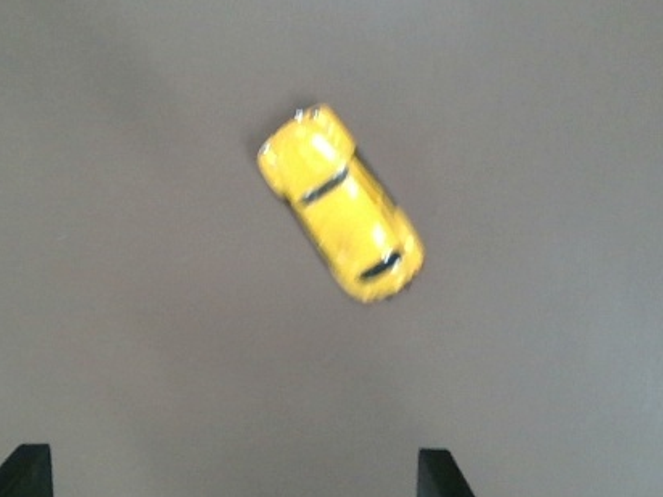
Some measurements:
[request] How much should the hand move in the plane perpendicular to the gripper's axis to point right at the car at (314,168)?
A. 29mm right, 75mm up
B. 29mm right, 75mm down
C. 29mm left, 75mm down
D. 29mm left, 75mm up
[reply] A.
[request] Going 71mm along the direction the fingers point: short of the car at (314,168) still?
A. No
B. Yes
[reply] B.
